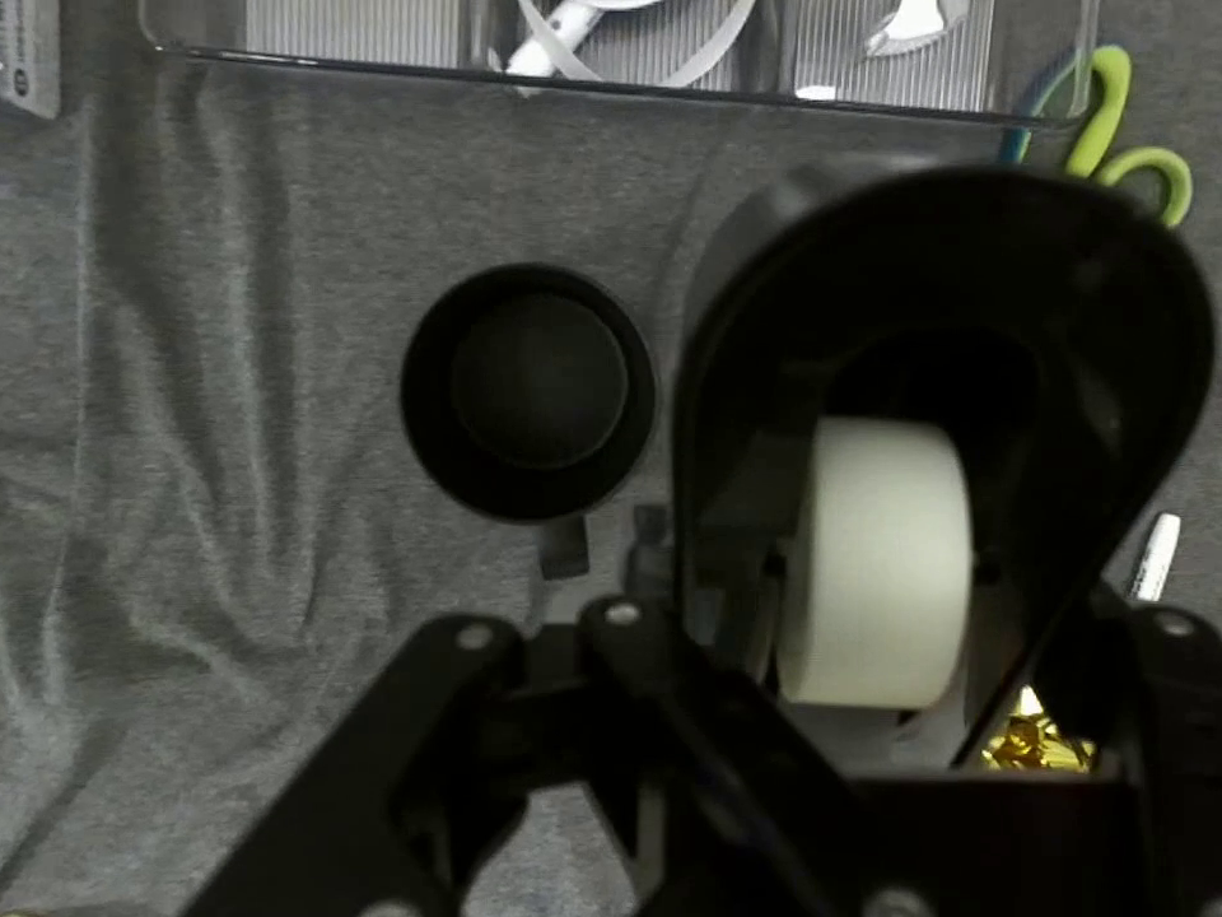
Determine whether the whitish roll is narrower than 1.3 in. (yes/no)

yes

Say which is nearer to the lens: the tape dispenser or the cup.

tape dispenser

